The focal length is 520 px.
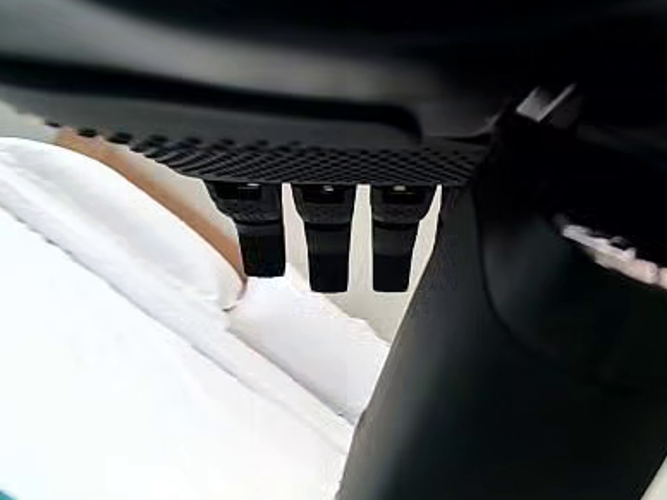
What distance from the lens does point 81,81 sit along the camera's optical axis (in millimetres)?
67

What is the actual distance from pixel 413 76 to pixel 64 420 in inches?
25.86

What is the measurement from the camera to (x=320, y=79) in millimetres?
63

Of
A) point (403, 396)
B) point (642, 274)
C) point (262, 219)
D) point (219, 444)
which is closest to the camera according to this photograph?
point (642, 274)

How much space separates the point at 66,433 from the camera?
0.577 metres

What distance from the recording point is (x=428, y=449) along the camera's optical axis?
0.074 metres

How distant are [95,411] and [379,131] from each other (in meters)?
0.695

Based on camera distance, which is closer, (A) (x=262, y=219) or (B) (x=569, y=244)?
(B) (x=569, y=244)

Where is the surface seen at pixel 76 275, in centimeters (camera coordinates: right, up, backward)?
(-54.8, -5.8, -116.3)

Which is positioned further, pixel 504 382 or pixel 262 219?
pixel 262 219

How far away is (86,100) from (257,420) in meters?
1.057

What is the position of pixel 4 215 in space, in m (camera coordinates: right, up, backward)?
(-0.721, 0.072, -1.215)

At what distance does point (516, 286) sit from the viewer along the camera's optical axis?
64 mm

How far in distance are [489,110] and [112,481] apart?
606 millimetres

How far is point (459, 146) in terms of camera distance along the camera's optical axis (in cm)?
8.2

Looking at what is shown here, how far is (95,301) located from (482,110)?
1.135 meters

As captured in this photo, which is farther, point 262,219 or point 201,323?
point 201,323

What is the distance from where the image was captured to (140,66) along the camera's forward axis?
65 millimetres

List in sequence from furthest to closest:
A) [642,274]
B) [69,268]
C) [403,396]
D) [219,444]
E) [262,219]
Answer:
1. [69,268]
2. [219,444]
3. [262,219]
4. [403,396]
5. [642,274]

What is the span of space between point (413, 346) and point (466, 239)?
20 millimetres

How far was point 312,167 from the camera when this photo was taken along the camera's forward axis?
9.8 cm

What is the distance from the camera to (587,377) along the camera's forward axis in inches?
2.45

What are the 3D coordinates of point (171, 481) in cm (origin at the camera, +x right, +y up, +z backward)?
(-19.1, -27.5, -61.6)
